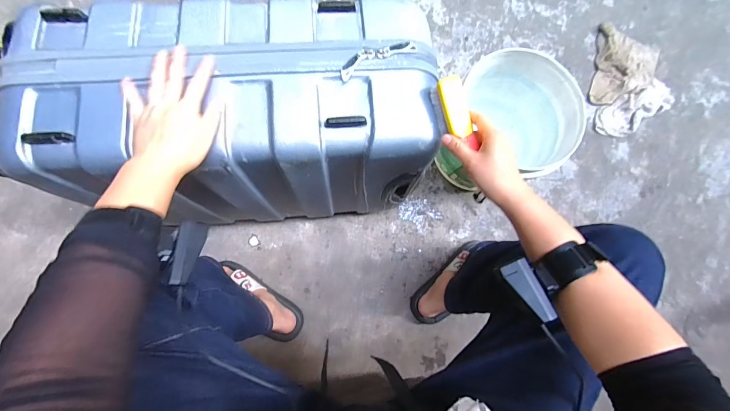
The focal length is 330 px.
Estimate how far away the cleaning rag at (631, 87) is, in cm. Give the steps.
Opposite edges: (611, 23), (611, 136)
Actual size ≈ 33.1 cm
Size in the image = 136 − 23 = 113 px
Distance = focal length × actual size ÷ size in the image = 330 × 33.1 ÷ 113 = 96.7 cm
